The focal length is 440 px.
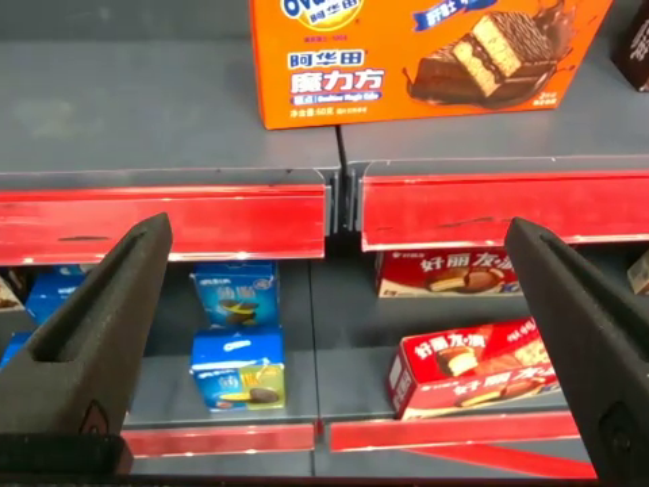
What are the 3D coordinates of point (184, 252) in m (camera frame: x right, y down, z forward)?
(-0.076, 0.005, 0.238)

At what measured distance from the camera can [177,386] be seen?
0.56 metres

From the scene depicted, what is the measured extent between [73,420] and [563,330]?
0.10m

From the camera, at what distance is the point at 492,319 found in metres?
0.63

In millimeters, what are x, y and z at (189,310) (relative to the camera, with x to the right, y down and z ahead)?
(-193, 96, 625)

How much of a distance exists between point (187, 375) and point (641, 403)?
56.6 cm

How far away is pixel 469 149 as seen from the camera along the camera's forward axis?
0.777 ft

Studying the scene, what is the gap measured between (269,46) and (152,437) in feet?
1.63

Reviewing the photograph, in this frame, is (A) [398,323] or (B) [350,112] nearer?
(B) [350,112]

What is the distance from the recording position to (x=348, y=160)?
0.756 ft

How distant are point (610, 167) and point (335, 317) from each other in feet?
1.44

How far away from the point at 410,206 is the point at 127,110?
172mm

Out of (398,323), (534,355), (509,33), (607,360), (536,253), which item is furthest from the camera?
(398,323)

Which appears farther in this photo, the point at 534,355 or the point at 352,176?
the point at 534,355

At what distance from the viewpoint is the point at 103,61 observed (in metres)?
0.29

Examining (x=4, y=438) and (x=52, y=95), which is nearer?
(x=4, y=438)

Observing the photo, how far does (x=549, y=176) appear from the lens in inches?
9.23

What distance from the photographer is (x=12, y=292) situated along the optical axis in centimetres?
58.8

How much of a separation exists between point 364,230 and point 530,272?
5.14 inches

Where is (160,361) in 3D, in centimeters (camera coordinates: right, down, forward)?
(-21.9, 15.8, 58.0)

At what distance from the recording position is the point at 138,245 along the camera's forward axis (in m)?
0.10

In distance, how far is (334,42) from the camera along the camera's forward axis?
21.3 centimetres

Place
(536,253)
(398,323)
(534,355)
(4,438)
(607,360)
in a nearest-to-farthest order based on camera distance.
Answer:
(4,438), (607,360), (536,253), (534,355), (398,323)
